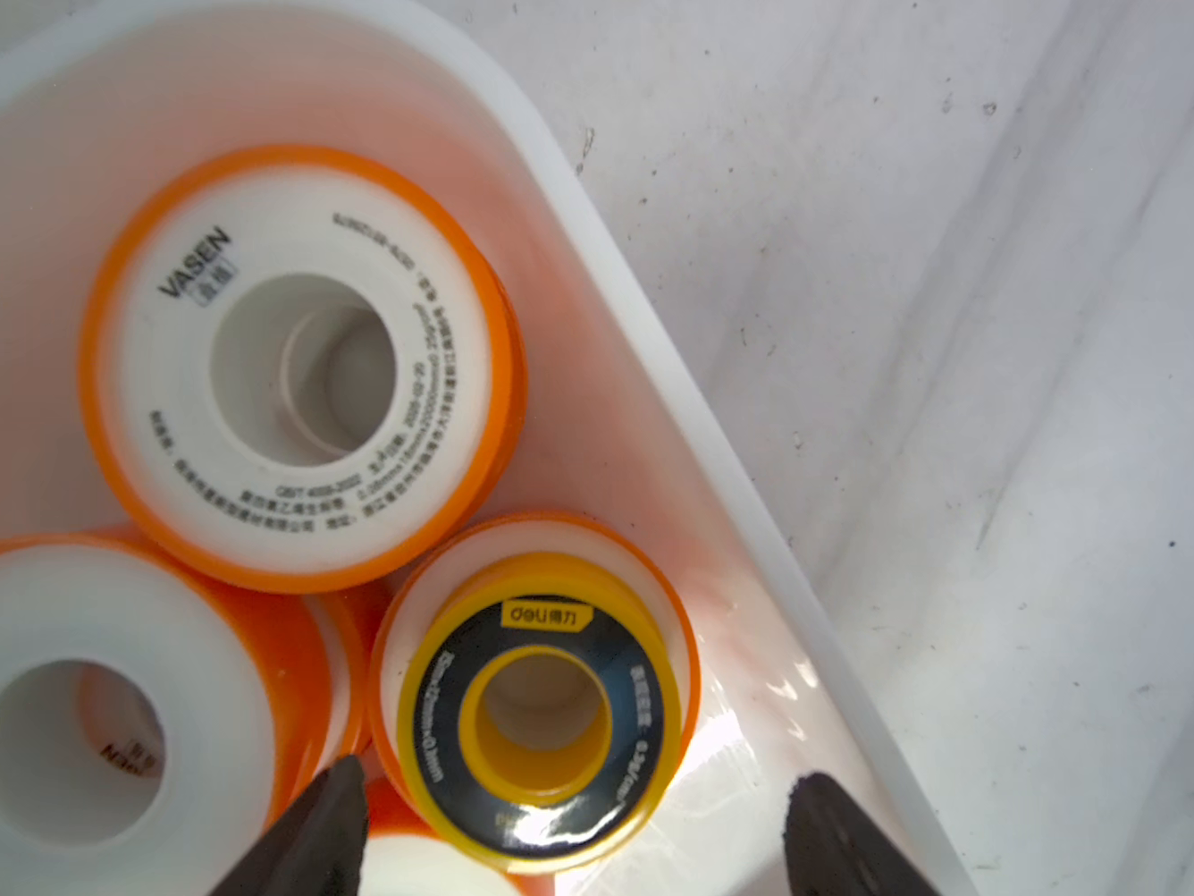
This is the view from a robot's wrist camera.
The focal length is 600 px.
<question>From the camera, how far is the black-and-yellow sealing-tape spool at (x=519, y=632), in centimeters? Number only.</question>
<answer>11.5</answer>
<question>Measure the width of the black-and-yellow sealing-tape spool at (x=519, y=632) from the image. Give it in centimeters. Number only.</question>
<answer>5.4</answer>
